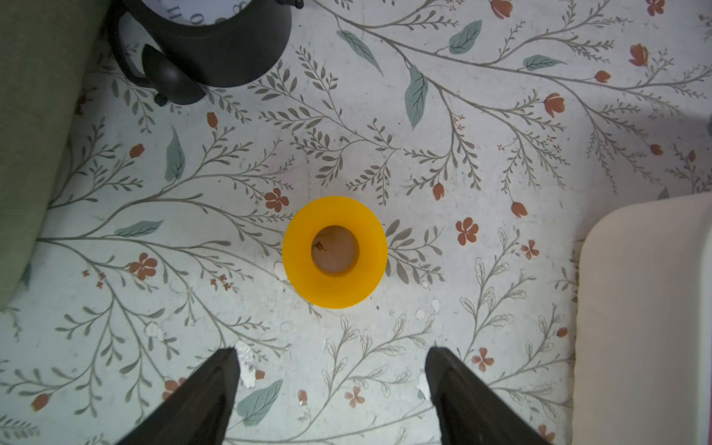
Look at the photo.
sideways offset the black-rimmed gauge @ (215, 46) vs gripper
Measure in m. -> Left: 0.064 m.
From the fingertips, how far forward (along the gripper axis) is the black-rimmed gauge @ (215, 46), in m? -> 0.091 m.
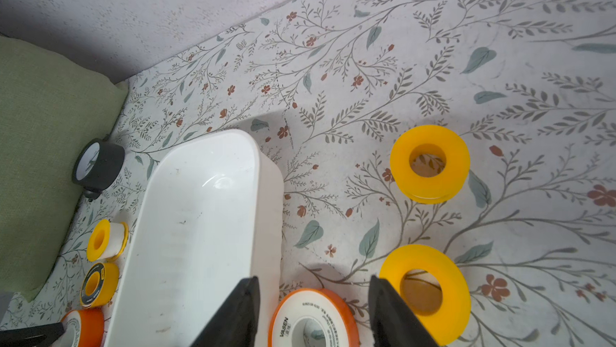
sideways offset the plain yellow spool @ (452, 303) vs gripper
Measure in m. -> Right: 0.091 m.
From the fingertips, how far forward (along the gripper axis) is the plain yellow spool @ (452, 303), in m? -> 0.037 m.
